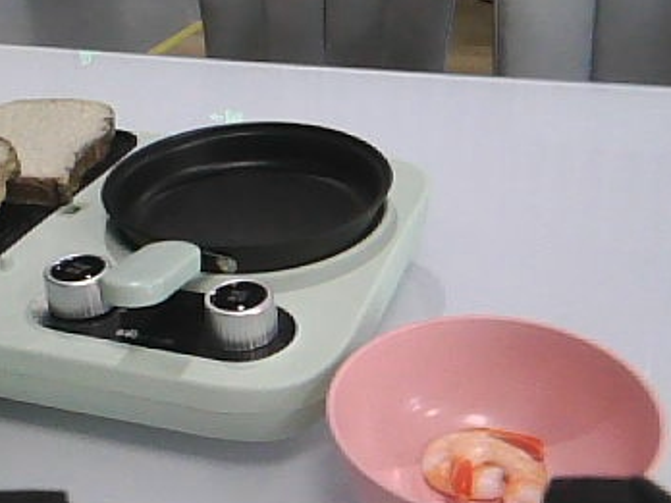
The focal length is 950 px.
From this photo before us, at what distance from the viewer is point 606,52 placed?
1.301m

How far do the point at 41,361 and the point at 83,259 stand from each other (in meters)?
0.056

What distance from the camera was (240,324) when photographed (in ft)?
1.365

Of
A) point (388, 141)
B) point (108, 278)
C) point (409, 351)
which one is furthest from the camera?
point (388, 141)

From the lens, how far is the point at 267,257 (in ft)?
1.560

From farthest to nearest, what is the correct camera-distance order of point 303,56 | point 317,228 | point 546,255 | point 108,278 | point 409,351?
point 303,56 → point 546,255 → point 317,228 → point 409,351 → point 108,278

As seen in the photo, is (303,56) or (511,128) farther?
(303,56)

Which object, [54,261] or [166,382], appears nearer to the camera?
[166,382]

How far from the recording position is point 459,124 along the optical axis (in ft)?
2.671

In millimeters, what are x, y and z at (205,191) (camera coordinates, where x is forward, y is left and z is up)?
(577, 79, 36)

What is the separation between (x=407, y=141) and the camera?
784 millimetres

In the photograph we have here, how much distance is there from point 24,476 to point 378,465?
169 millimetres

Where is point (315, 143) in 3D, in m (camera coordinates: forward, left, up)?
(0.594, 0.013, 0.067)

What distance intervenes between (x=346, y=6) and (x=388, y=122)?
1050mm

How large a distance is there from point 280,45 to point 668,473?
1.505 m

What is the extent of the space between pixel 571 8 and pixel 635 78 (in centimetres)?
13.2

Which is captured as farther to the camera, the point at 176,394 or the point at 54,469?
the point at 54,469

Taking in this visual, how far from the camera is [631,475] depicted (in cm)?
37.6

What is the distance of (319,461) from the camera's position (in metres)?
0.445

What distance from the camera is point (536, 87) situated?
885 millimetres

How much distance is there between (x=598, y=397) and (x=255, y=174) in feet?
0.882

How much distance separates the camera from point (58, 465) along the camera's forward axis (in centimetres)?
44.6

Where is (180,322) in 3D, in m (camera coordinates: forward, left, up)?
(0.439, 0.073, -0.033)
